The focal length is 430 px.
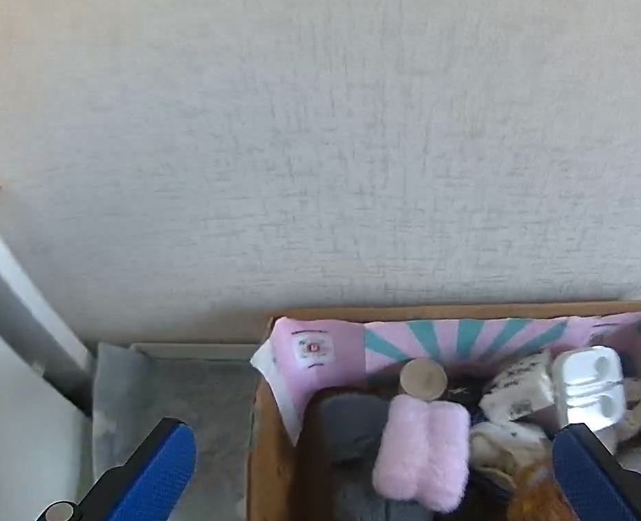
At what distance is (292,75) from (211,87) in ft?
0.125

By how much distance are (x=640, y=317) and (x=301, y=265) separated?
269 mm

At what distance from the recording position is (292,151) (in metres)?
0.210

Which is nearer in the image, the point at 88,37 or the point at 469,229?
the point at 88,37

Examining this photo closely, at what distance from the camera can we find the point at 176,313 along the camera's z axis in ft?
1.008

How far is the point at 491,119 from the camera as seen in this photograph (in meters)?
0.187

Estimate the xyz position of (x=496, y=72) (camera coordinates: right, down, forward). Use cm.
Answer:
(7.7, -8.9, 17.0)

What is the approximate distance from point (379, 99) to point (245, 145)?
0.228ft

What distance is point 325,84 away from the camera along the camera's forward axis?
0.601 feet

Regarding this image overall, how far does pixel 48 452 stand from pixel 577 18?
45.8 cm

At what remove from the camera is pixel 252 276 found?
0.904 ft

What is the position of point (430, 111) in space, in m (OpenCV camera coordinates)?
(0.050, -0.072, 0.189)

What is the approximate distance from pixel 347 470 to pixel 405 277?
14.3cm

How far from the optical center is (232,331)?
12.55 inches

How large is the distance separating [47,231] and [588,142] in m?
0.336

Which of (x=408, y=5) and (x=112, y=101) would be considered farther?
(x=112, y=101)

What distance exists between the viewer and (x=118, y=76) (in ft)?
0.584

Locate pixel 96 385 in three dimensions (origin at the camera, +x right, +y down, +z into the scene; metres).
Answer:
(-0.200, 0.102, 0.325)

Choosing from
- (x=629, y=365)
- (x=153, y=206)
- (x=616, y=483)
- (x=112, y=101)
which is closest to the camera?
(x=616, y=483)

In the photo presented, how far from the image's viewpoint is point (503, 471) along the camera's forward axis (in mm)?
245

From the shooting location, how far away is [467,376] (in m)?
0.317

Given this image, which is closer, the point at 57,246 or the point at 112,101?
the point at 112,101

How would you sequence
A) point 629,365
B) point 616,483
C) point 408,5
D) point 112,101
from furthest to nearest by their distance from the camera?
1. point 629,365
2. point 112,101
3. point 408,5
4. point 616,483
